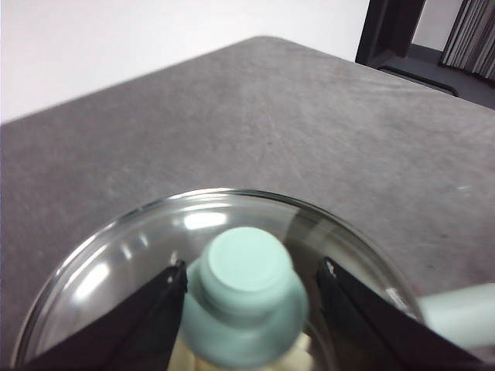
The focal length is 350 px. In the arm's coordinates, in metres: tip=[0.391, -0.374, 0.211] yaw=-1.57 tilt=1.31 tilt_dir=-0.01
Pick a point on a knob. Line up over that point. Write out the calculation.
Knob: pixel (245, 270)
Where the gripper would land: (256, 270)
Gap right in the image ≈ -0.004 m
Gap up in the image ≈ -0.008 m
Image right, in the arm's axes = (cos(yaw), sin(yaw)) = (cos(-1.57), sin(-1.57)) = (0.001, -1.000)
Image up, in the arm's axes = (-sin(yaw), cos(yaw)) = (1.000, 0.001)
Move = gap right · image right + gap up · image up = -0.004 · (0.001, -1.000) + (-0.008) · (1.000, 0.001) = (-0.008, 0.004) m
New position = tip + move = (0.391, -0.374) + (-0.008, 0.004) = (0.383, -0.370) m
Distance to move = √((-0.008)² + 0.004²) = 0.009 m
Lined up already (within 0.02 m)? 0.009 < 0.02, so yes
